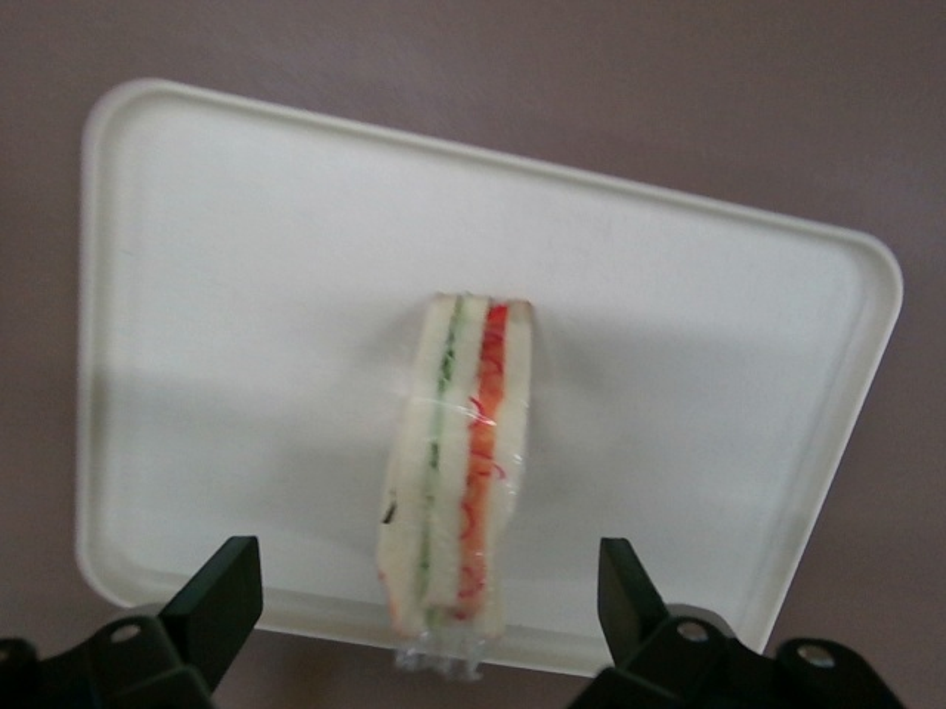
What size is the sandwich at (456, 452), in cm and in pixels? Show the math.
Actual size ~ 15.8 cm
Edge pixels: (427, 659), (479, 297)
Size in pixels = sqrt((479 - 427)**2 + (659 - 297)**2) = 366 px
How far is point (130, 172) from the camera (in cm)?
25.6
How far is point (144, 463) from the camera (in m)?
0.295
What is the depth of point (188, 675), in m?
0.086
